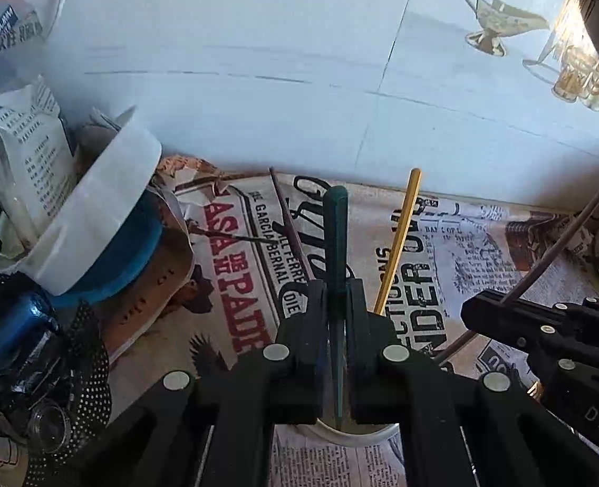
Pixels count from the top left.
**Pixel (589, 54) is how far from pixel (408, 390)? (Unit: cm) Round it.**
43

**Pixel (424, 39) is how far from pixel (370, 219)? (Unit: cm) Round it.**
24

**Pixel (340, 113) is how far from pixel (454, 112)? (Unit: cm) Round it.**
13

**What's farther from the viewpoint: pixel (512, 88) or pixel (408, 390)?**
pixel (512, 88)

